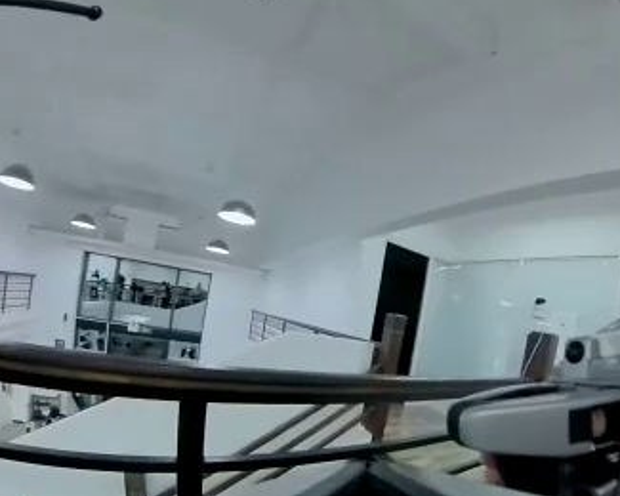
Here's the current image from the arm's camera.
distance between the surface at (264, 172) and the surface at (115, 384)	4.6 m
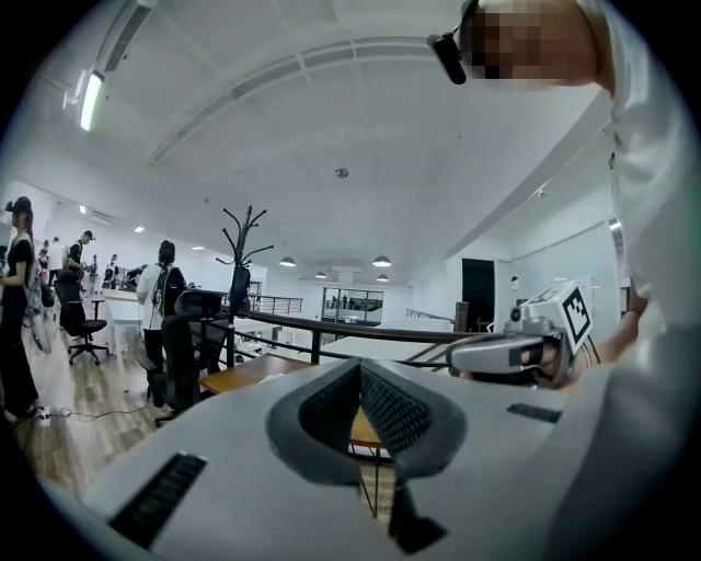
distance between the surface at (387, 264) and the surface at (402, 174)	2.3 m
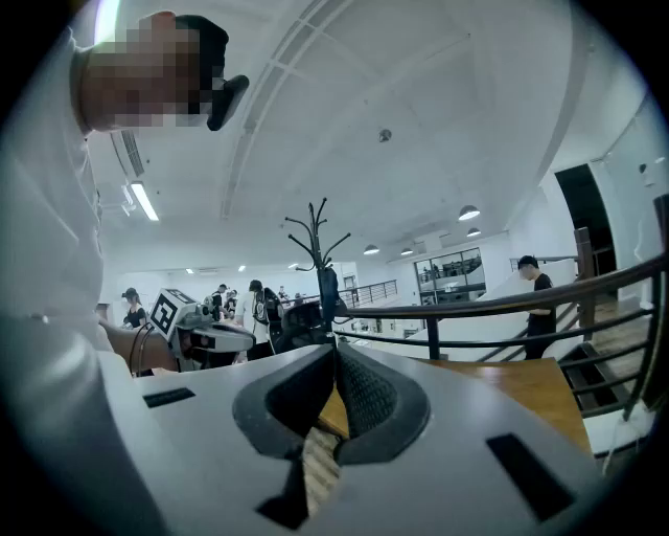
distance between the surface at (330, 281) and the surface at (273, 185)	3.3 m
